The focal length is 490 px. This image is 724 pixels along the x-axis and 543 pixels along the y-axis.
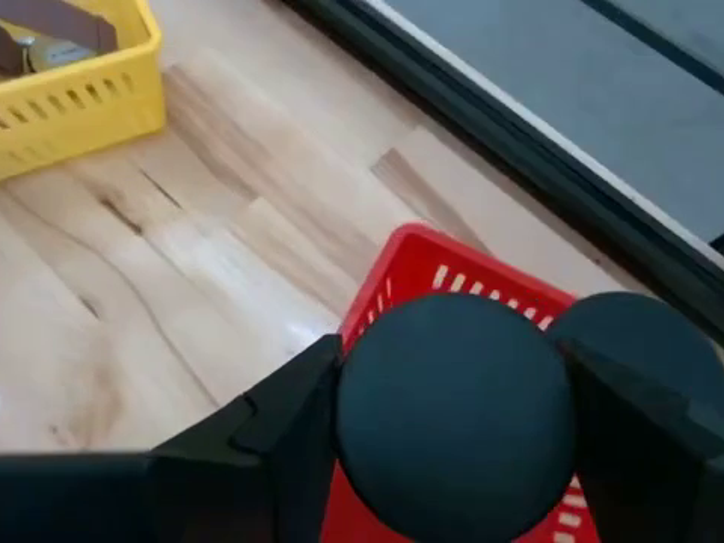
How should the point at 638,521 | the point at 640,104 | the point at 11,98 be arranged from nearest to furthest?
the point at 638,521
the point at 11,98
the point at 640,104

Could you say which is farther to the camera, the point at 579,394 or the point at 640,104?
the point at 640,104

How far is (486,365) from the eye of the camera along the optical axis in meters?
0.086

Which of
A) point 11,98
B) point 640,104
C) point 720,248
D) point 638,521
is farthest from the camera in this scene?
point 640,104

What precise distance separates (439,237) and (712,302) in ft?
0.460

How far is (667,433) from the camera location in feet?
0.204

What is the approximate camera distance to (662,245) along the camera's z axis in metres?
0.221

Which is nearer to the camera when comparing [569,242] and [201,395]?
[201,395]

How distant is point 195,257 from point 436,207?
0.115 m

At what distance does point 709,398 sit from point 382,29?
0.236 metres

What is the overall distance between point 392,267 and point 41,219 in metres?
0.168

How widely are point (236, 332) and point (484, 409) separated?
0.494 ft

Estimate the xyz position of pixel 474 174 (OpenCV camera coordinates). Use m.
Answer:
(0.058, -0.050, 0.248)

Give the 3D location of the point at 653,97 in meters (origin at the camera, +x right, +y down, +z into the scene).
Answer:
(0.707, -0.422, 1.129)

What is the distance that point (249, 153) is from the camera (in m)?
0.250

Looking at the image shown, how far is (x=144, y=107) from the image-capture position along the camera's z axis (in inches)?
9.04

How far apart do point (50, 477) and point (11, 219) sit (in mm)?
238

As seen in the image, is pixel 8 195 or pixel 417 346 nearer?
pixel 417 346

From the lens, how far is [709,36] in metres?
1.248

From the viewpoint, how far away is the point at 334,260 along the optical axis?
8.99 inches

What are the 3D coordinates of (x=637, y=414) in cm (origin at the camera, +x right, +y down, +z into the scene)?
(4.1, 2.1, 6.9)

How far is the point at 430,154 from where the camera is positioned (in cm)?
25.2

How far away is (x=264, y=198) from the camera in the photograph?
0.786 feet
